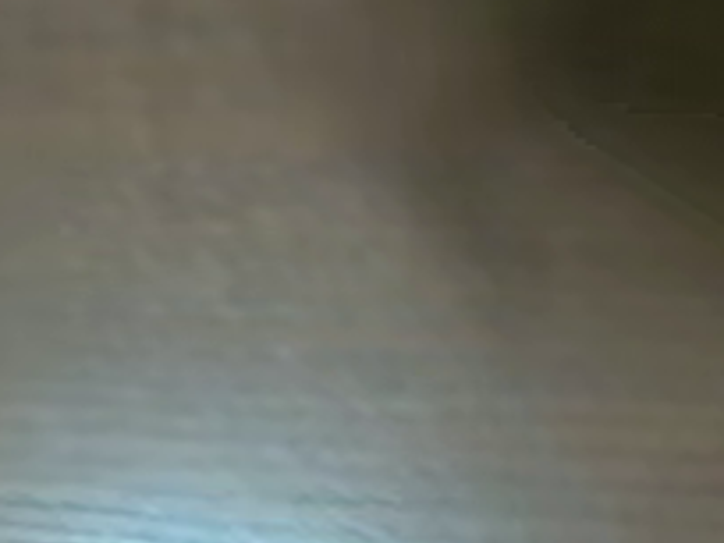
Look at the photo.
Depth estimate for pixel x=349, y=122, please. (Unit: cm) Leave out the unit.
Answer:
20.9
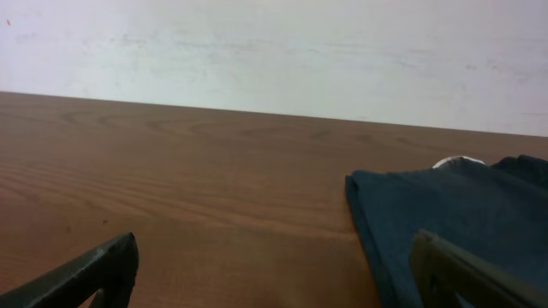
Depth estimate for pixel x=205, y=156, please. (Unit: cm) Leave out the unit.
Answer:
46.0
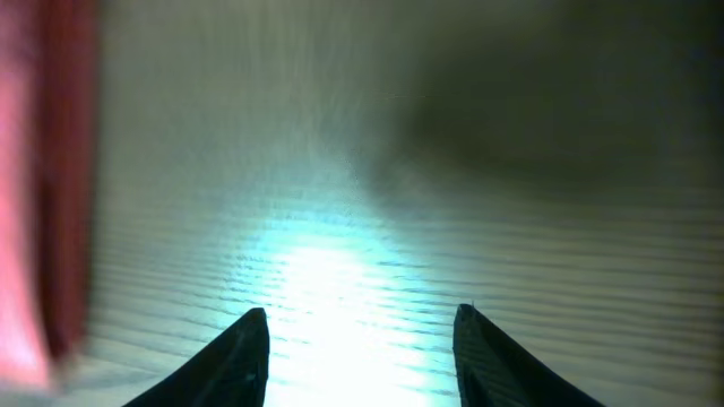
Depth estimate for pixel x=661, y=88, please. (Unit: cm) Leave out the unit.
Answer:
12.9
